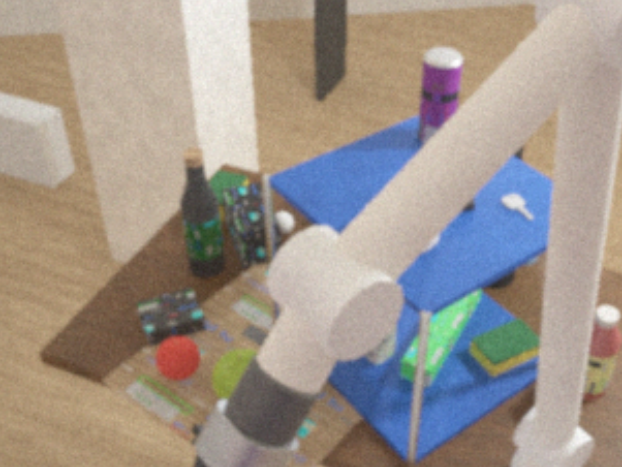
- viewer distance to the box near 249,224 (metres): 1.41
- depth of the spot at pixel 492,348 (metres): 1.23
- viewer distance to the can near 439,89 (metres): 1.14
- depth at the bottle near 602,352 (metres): 1.14
